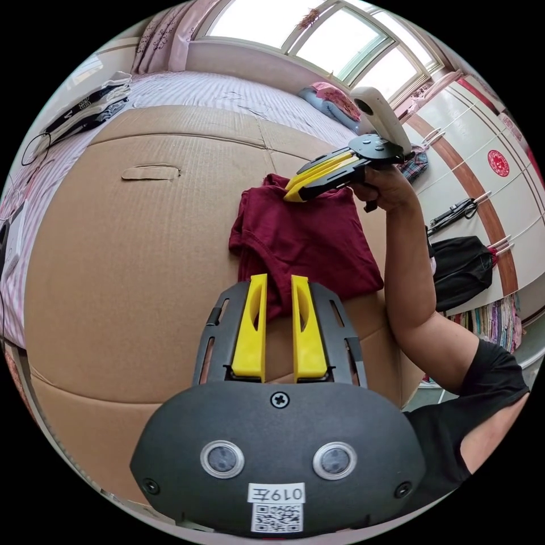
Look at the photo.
<question>Compute the depth difference, the spot at pixel (353, 288) minus the spot at pixel (252, 397).</question>
<answer>Approx. 25.3 cm</answer>
<question>between the spot at pixel (175, 374) and the spot at pixel (289, 211) which is further from camera</question>
<answer>The spot at pixel (289, 211)</answer>
<question>Which is the more faraway one, the spot at pixel (181, 151) or the spot at pixel (135, 255)?</question>
<answer>The spot at pixel (181, 151)</answer>
<question>Where along the depth axis is the spot at pixel (214, 172), counting from the camera?</question>
<answer>Approx. 27.7 cm</answer>
